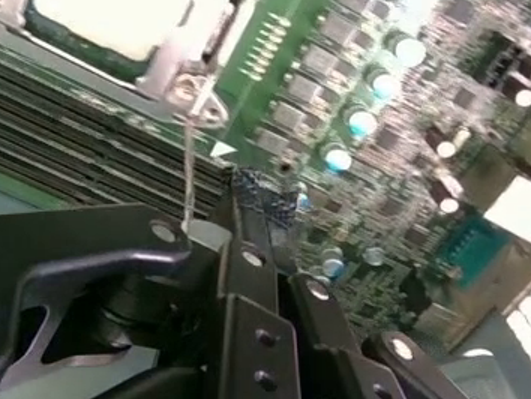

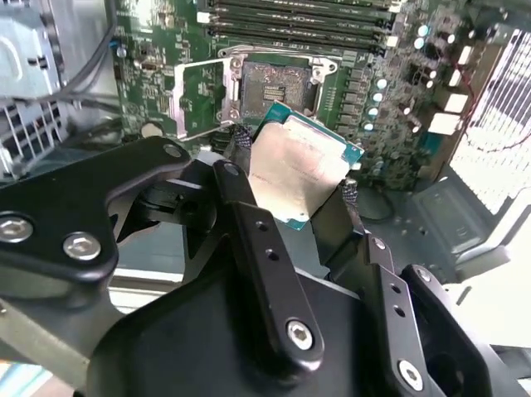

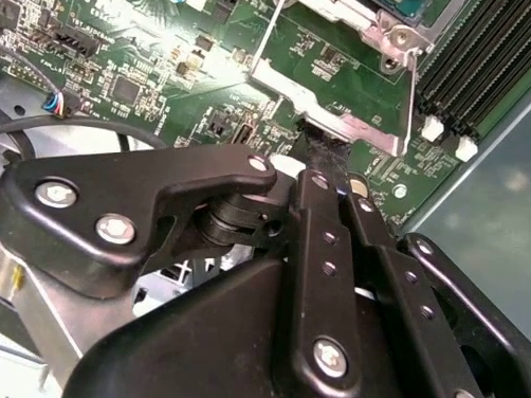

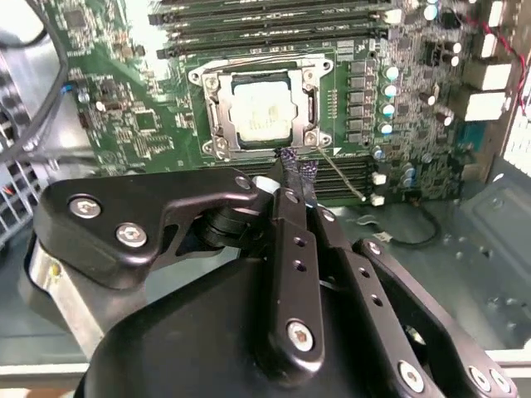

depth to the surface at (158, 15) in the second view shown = 26.4 centimeters
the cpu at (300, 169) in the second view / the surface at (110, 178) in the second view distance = 8.4 centimeters
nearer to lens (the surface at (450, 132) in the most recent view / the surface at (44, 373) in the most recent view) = The surface at (44, 373) in the most recent view
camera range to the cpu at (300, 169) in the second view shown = 14.4 centimeters
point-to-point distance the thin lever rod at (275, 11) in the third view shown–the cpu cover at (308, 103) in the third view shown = 4.0 centimeters
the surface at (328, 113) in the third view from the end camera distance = 30.8 centimeters
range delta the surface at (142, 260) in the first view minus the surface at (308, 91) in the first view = -9.8 centimeters
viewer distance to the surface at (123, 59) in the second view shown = 28.4 centimeters
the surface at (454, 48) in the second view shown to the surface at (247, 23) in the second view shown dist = 17.1 centimeters
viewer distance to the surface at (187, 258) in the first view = 11.1 centimeters
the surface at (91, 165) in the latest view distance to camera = 29.3 centimeters
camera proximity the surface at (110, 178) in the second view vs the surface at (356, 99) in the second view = The surface at (110, 178) in the second view
